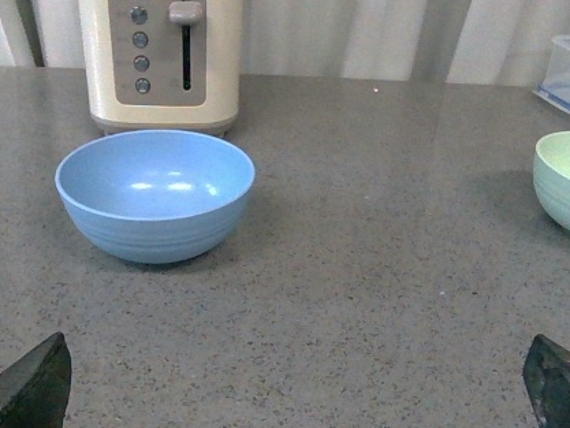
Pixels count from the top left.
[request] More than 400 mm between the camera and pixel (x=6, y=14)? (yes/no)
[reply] Yes.
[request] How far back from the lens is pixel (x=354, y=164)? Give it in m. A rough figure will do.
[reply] ~0.54 m.
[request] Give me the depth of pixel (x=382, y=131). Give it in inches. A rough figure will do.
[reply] ~24 in.
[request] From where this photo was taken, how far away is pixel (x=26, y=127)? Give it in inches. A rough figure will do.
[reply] ~22 in.
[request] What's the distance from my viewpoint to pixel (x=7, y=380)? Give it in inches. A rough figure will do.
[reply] ~3 in.
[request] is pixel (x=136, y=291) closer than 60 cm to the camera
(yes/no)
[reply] Yes.
